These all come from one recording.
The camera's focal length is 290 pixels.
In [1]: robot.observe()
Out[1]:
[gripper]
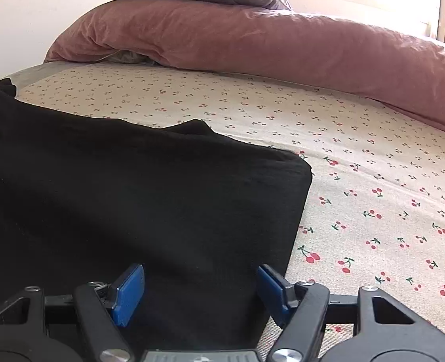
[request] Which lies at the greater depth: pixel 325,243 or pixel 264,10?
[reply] pixel 264,10
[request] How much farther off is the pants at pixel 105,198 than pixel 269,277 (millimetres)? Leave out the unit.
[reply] 64
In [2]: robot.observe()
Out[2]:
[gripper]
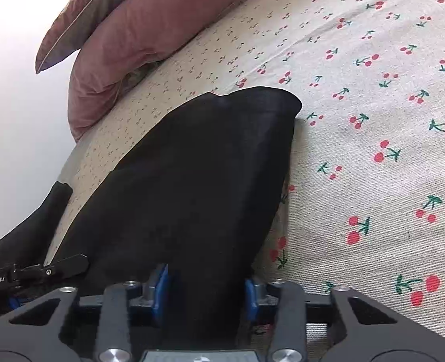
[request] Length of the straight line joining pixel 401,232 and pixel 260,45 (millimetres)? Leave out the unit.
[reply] 276
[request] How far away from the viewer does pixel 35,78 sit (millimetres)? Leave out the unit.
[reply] 1283
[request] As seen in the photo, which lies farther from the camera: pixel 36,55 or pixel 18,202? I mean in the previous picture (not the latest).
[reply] pixel 36,55
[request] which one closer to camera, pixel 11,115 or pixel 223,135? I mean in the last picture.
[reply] pixel 223,135
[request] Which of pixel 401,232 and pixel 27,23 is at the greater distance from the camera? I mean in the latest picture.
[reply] pixel 27,23
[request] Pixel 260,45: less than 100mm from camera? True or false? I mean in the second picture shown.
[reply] False.
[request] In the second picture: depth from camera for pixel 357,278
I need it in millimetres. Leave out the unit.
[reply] 104
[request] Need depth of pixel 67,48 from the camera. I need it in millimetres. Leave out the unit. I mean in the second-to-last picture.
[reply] 759
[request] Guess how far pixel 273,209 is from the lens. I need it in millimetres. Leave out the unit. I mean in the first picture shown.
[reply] 193
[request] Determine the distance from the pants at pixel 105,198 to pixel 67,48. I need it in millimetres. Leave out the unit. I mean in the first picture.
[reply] 821
